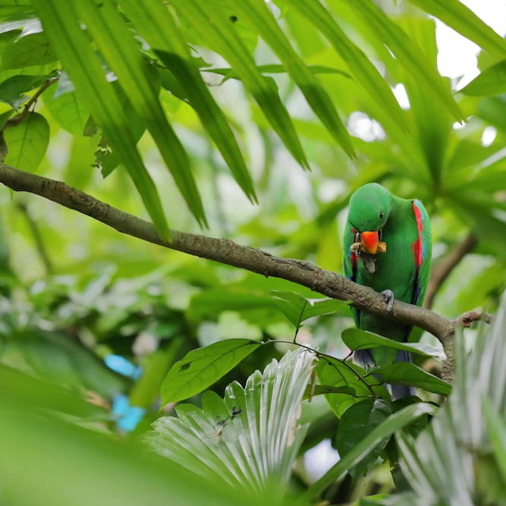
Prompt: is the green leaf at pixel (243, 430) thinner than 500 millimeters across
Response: Yep.

